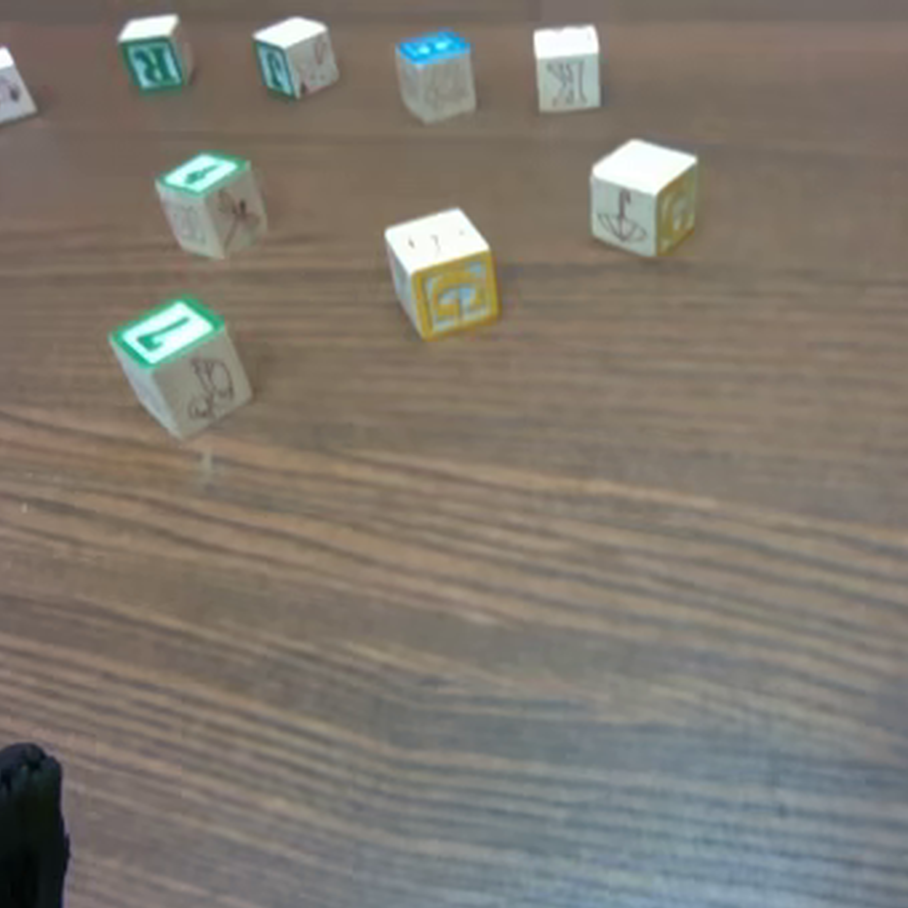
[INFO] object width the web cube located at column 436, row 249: 3.3 centimeters
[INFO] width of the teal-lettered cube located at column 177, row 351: 3.4 centimeters
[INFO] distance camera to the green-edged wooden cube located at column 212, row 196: 34.4 centimeters
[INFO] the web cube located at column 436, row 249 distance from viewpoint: 29.8 centimeters
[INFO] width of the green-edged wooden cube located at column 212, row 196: 4.0 centimeters
